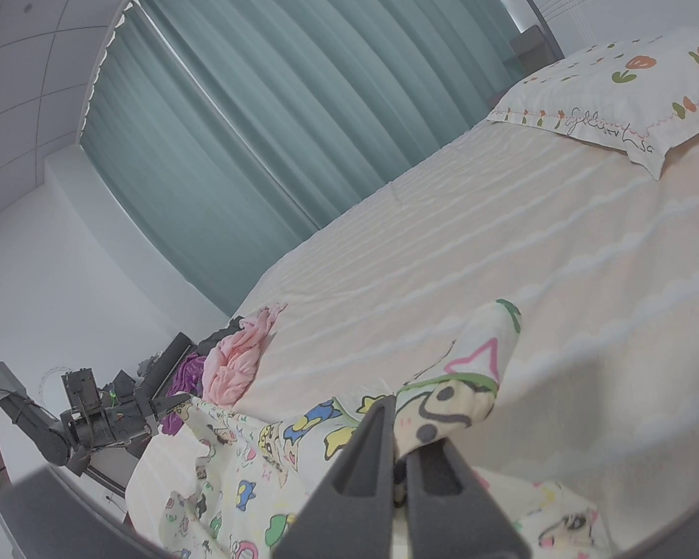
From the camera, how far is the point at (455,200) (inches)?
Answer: 18.0in.
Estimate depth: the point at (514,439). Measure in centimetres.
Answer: 12.6cm.
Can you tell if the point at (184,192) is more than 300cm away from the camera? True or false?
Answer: False.
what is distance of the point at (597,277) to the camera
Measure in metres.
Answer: 0.149m.
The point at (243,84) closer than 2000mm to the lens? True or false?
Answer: True.
